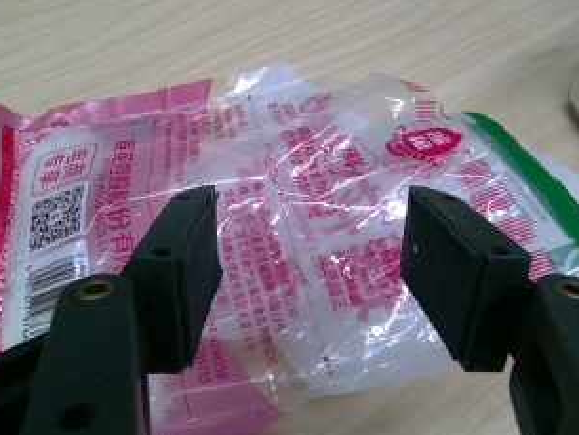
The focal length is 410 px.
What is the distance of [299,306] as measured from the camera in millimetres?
133

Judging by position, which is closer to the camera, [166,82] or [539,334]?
[539,334]

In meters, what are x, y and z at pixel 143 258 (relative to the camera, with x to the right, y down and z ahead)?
(-0.025, 0.007, 0.071)

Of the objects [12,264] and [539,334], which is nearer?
[539,334]

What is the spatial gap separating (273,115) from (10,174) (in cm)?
11.1

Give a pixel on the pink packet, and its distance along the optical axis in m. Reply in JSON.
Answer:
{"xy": [263, 227], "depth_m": 0.137}

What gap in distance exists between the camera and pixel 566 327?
0.198 ft

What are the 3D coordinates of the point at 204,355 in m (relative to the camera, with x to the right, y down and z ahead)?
(-0.026, 0.042, 0.126)

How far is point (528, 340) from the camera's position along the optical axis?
0.070 m

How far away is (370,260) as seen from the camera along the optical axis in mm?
137

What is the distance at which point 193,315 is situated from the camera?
7.8cm

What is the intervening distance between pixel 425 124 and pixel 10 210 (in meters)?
0.162

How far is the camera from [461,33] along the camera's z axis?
0.835ft

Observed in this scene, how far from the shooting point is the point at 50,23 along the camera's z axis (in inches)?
9.92

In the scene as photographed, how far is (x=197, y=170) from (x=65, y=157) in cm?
6.0

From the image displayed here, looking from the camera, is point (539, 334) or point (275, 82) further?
point (275, 82)

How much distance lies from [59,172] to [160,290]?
111 millimetres

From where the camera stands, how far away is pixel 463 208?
9.0 centimetres
